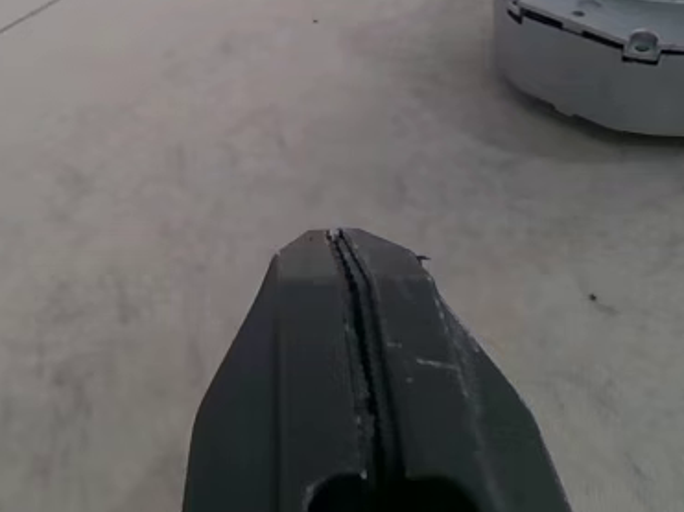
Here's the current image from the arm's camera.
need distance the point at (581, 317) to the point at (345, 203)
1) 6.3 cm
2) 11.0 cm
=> 1
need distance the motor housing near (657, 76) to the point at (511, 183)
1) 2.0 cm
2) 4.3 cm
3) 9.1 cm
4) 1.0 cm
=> 2
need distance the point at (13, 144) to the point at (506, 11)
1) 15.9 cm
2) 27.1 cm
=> 1
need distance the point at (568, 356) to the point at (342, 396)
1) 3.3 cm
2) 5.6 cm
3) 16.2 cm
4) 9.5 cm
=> 4
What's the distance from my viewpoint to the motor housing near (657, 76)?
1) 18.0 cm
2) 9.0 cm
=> 1
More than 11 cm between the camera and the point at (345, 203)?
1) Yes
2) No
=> 1
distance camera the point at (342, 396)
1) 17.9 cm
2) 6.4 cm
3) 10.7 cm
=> 2
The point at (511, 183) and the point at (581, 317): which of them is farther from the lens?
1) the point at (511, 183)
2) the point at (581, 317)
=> 1
